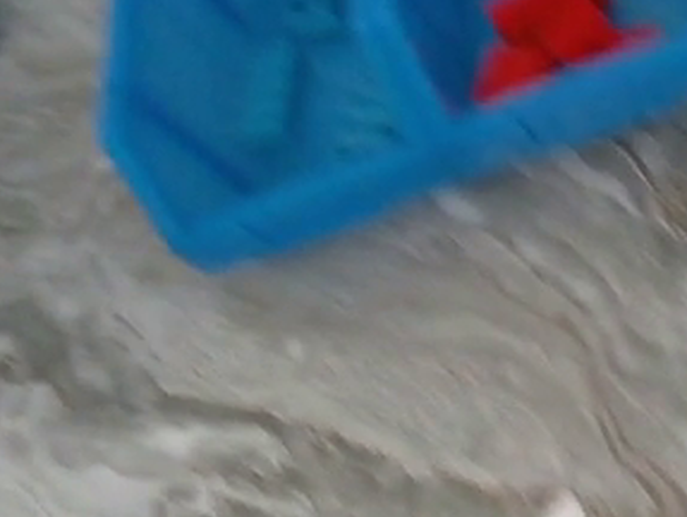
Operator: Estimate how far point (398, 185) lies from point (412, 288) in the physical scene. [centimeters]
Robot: About 5.5 cm.
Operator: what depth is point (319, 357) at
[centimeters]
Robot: About 49.7 cm.
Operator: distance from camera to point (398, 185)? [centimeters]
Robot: About 47.1 cm.
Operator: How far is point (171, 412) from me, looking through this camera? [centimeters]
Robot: About 53.2 cm.
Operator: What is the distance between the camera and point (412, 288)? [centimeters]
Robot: About 48.7 cm.
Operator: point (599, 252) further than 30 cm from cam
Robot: Yes.
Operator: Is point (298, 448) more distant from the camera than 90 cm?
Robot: No.
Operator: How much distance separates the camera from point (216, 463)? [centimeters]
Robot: About 50.1 cm.
